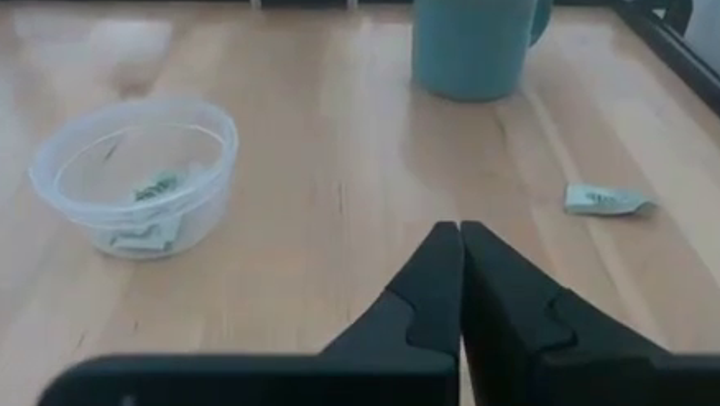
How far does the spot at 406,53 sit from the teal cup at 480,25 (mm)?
~125 millimeters
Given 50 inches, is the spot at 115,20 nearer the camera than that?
yes
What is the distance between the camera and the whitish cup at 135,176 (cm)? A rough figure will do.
Looks like 36 centimeters.
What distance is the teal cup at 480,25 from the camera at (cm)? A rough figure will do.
It's roughly 39 centimeters from the lens.
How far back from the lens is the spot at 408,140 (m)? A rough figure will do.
Close to 0.40 meters.
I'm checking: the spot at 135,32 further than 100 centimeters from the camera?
no
